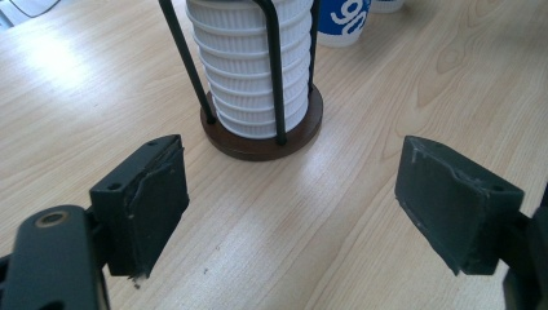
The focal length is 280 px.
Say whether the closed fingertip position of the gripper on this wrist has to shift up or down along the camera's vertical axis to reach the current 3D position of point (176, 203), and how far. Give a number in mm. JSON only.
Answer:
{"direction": "down", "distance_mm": 21}

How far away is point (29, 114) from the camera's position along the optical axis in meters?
0.27

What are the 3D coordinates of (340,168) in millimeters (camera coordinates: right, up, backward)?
(52, -10, -219)

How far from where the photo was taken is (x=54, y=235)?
0.06 metres

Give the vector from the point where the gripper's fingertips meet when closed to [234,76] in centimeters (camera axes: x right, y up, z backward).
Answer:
(-3.0, 4.5, -7.0)

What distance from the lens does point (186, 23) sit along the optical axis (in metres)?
0.36

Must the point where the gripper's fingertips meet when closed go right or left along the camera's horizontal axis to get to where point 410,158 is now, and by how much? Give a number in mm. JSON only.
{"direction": "right", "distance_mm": 44}

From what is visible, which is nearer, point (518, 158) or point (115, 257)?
point (115, 257)

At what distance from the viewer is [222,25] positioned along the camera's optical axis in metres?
0.15

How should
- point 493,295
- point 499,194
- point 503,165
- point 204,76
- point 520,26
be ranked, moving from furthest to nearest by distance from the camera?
point 520,26 → point 204,76 → point 503,165 → point 493,295 → point 499,194

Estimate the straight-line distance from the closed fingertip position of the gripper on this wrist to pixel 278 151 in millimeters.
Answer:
113

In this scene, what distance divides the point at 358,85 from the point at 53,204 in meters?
0.28

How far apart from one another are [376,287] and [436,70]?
0.23 m

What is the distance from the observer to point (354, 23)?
28.8 centimetres

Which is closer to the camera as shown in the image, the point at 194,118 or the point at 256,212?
the point at 256,212

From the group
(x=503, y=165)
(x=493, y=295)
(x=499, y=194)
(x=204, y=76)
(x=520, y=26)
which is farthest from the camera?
(x=520, y=26)

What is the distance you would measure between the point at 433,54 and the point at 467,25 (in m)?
0.08

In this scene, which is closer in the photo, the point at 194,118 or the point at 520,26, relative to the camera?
the point at 194,118

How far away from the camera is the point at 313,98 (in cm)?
24.8

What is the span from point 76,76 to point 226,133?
206 millimetres

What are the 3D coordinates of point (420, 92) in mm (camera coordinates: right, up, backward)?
(139, 60, -265)

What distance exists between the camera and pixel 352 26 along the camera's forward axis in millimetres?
290

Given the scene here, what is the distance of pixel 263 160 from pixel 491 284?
0.549 ft

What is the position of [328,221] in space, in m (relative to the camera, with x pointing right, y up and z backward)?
(0.038, -0.046, -0.194)

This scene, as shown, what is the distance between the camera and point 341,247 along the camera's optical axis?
18.3 centimetres

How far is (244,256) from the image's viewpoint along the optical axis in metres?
0.18

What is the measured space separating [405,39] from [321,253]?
0.27 metres
